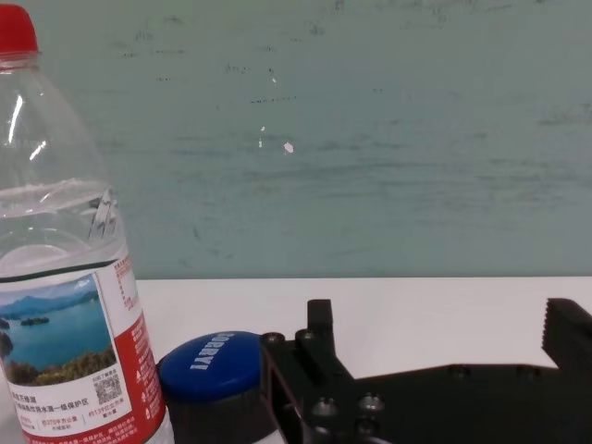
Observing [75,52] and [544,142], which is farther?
[75,52]

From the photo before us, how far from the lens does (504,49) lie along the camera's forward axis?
1.384ft

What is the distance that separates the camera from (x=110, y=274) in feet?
0.776

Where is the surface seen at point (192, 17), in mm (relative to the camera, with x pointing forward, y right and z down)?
(476, -94, -180)

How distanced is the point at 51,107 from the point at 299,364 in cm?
16.3

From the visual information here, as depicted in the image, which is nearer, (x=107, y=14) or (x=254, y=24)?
(x=254, y=24)

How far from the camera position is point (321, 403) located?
4.12 inches

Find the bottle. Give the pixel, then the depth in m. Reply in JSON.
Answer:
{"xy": [65, 296], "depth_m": 0.222}

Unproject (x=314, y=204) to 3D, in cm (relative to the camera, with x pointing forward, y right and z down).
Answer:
(50.7, 0.9, -2.3)

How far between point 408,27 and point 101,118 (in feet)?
0.968

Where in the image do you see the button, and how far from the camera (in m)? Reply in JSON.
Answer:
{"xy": [215, 365], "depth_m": 0.313}

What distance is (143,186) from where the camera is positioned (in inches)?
21.60

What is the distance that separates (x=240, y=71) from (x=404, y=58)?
13.9 centimetres

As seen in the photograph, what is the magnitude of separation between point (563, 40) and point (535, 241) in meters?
0.158

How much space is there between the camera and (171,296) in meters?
0.528

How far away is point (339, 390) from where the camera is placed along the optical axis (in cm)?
10.8

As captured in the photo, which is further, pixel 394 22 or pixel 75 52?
pixel 75 52

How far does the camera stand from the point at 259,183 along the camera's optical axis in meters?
0.514

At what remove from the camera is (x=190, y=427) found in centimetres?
29.6
